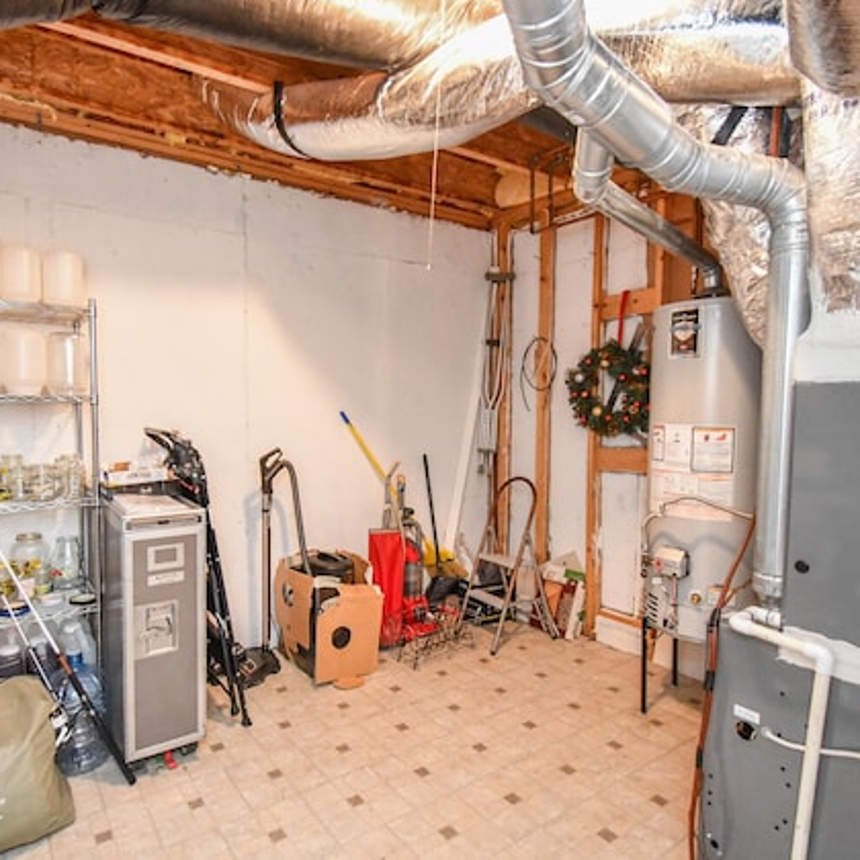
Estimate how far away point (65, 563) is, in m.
2.74
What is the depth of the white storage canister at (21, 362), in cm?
248.0
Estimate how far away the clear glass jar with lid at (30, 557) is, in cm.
265.4
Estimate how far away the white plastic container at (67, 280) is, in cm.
257.2
